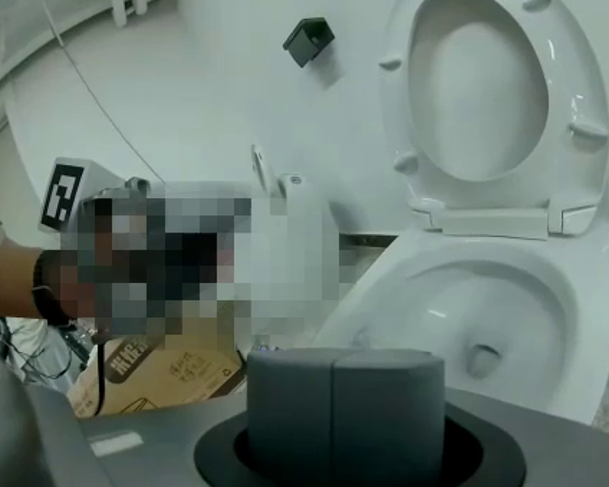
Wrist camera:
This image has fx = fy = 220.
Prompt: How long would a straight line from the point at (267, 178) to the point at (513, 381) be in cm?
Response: approx. 108.5 centimetres

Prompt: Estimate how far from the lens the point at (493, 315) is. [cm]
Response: approx. 29.2 centimetres

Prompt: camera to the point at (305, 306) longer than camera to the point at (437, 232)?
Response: yes

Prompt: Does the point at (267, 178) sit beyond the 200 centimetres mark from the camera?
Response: no

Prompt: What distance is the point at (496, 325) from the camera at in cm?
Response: approx. 28.6 centimetres

